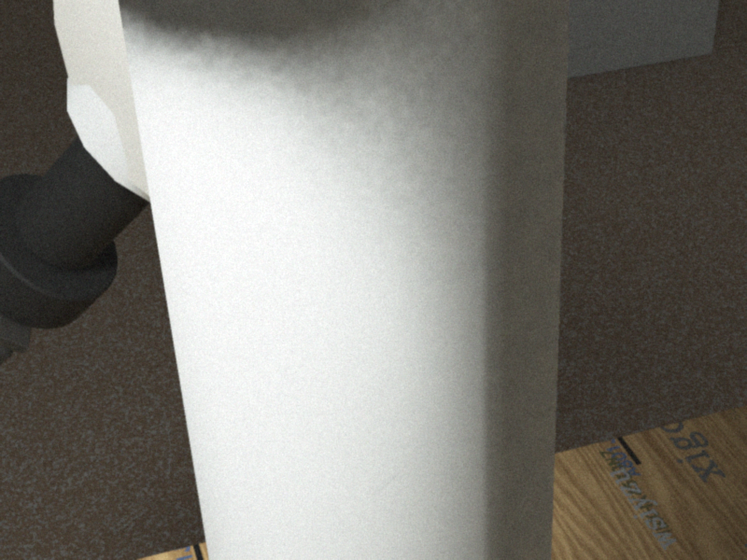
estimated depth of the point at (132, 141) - 49.3 centimetres
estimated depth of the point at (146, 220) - 246.9 centimetres
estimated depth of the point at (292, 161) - 20.8 centimetres
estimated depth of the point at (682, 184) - 254.7 centimetres
